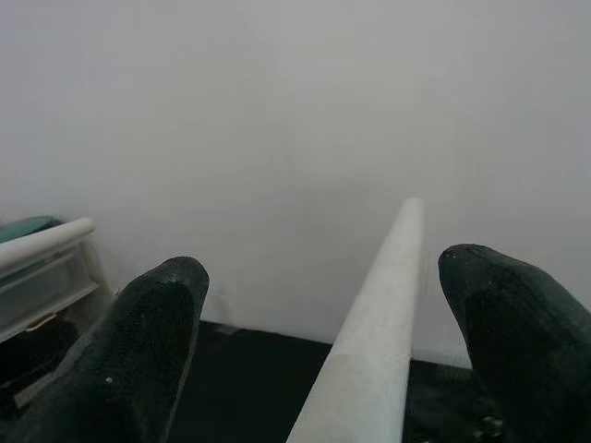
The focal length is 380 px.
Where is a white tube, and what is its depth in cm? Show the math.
Pixel: (19, 253)
Edge pixels: (38, 232), (49, 254)
Span in pixels = √((49 − 38)² + (254 − 232)²) = 25 px
Actual span ≈ 5.9 cm
Distance = focal length × actual span ÷ span in pixels = 380 × 5.9 ÷ 25 = 89.7 cm
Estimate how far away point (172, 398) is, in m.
0.075
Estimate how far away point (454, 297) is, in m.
0.091
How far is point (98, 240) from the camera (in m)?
0.970
